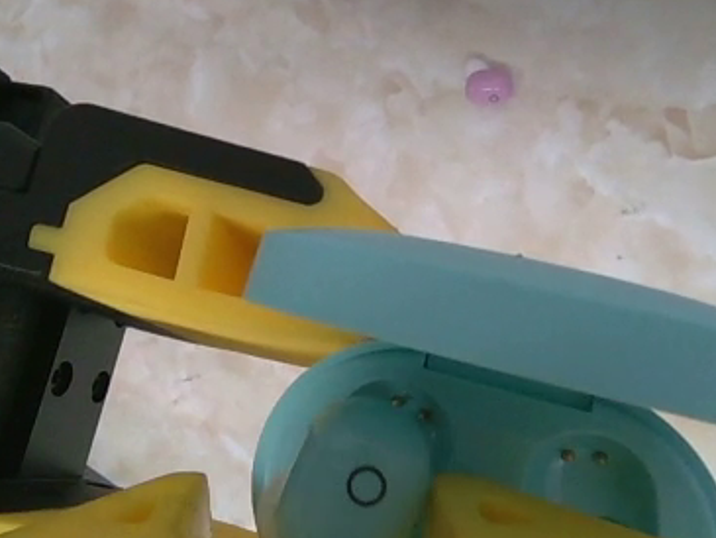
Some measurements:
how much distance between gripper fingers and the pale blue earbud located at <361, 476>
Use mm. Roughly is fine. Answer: 7 millimetres
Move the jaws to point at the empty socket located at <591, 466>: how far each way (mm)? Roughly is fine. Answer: Right: 34 millimetres; up: 4 millimetres
